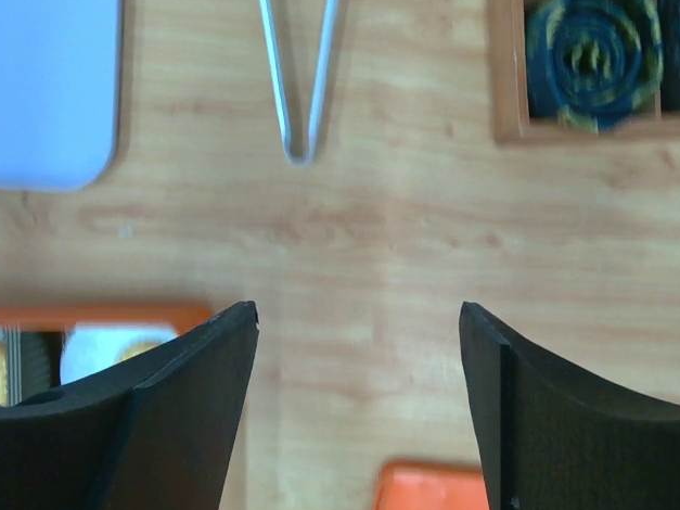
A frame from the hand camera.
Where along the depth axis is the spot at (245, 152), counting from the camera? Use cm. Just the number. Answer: 32.9
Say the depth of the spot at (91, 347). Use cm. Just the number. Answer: 32.4
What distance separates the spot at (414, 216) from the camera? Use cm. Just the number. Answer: 32.8
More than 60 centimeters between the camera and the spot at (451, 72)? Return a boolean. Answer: false
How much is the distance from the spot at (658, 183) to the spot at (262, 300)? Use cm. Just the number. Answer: 29.9
